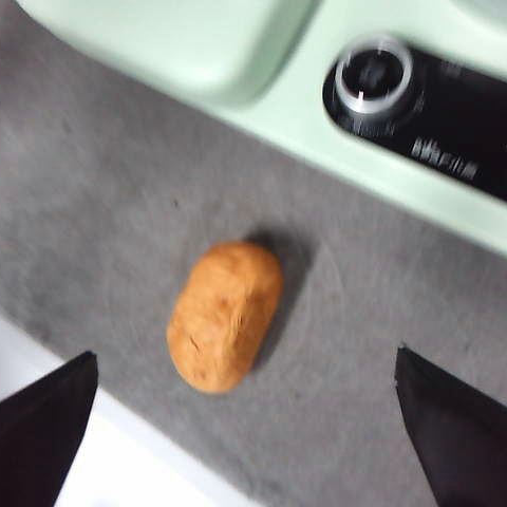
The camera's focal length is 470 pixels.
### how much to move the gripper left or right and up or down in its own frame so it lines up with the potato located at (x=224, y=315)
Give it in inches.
left 0.5 in, down 2.1 in

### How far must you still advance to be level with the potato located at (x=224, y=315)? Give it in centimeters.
12.4 cm

